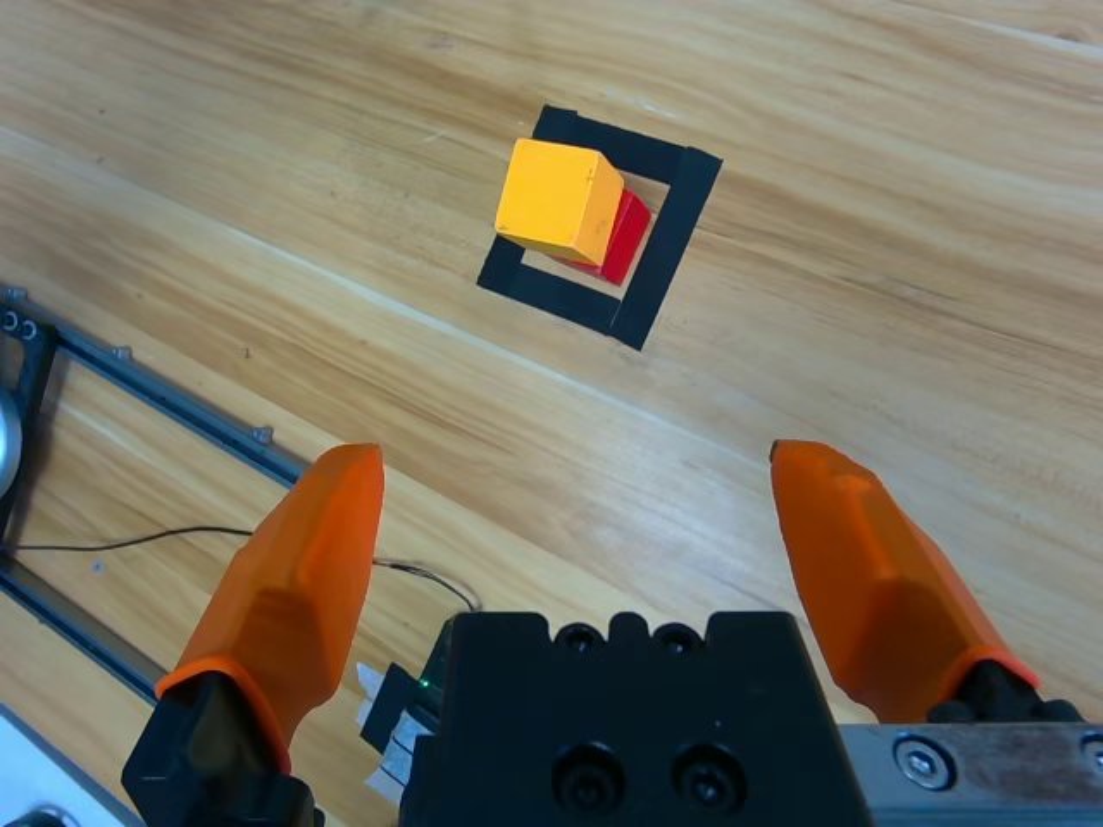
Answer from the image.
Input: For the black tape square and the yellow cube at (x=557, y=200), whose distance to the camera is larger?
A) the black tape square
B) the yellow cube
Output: A
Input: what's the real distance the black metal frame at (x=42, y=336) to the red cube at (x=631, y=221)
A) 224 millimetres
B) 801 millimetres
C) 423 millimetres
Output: C
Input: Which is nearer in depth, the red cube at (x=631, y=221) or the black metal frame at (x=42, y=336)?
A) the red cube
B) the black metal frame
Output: A
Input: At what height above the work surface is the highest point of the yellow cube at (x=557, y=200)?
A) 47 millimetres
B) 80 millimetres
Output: B
